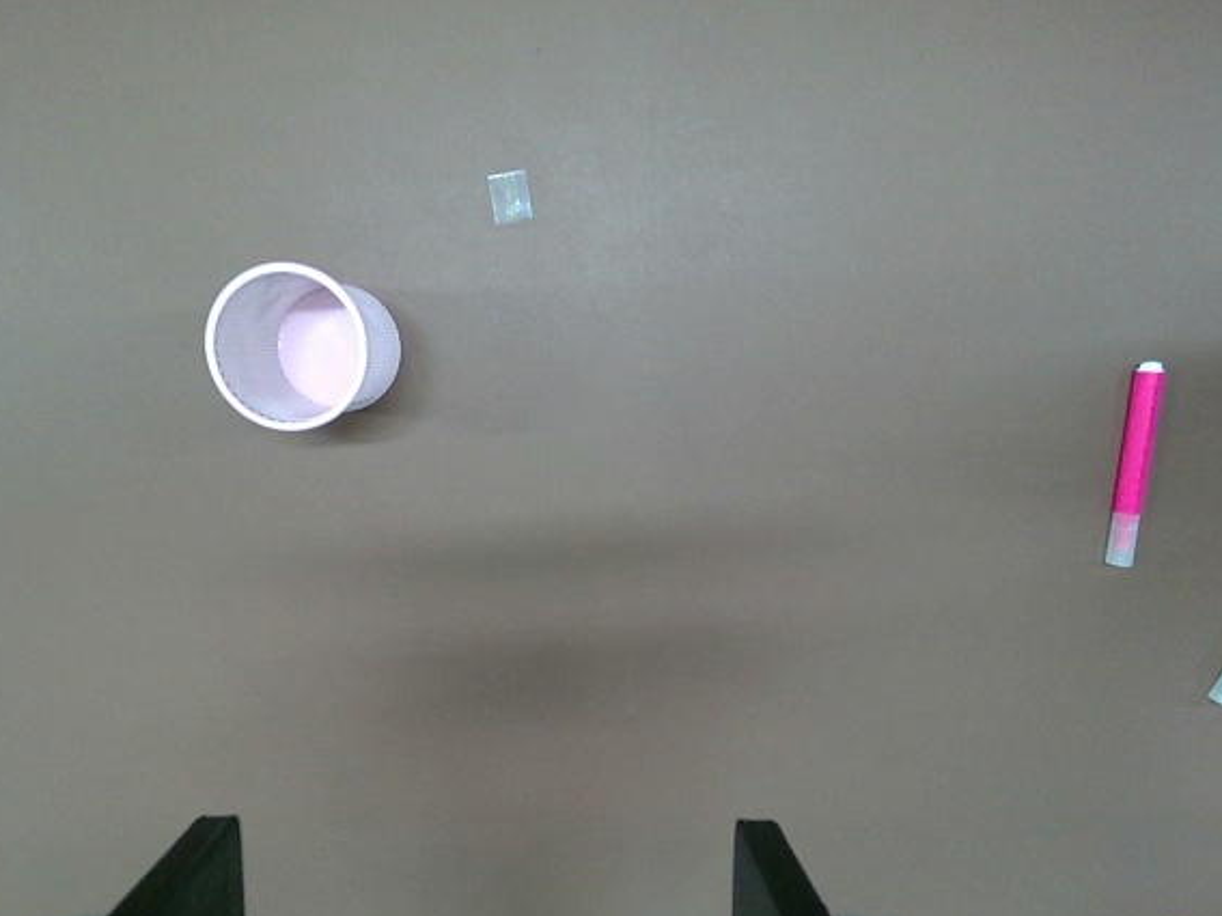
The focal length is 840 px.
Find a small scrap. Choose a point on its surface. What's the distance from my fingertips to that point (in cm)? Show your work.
Where the fingertips would meet: pixel (490, 838), depth ≈ 16.4 cm
Small scrap: pixel (509, 197), depth ≈ 51.6 cm
Ahead = object depth - fingertip depth = 51.6 - 16.4 = 35.2 cm
Right of the fingertips ≈ -1.1 cm
Down from the fingertips ≈ -26.3 cm
Distance = √(ahead² + right² + down²) = √(35.2² + (-1.1)² + (-26.3)²) = 44.0 cm
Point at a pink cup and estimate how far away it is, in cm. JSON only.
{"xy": [294, 348], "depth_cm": 53.6}
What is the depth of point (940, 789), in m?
0.591
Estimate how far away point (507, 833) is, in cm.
61.4
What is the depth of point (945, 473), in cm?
54.3
